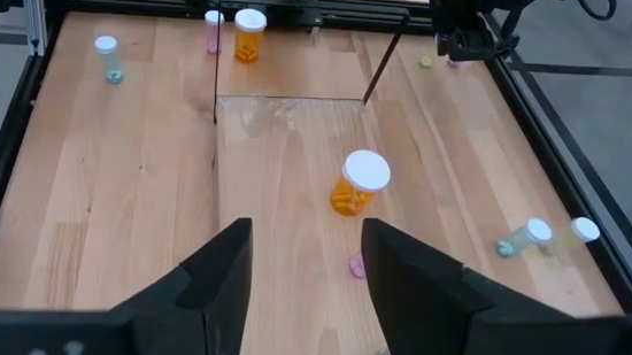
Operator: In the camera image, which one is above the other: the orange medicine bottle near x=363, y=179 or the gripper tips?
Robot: the orange medicine bottle near x=363, y=179
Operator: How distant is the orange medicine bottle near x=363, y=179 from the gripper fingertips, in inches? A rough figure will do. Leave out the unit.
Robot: 10
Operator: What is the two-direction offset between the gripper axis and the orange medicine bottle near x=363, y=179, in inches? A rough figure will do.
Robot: right: 3; down: 3
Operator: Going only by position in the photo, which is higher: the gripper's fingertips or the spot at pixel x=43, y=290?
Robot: the gripper's fingertips
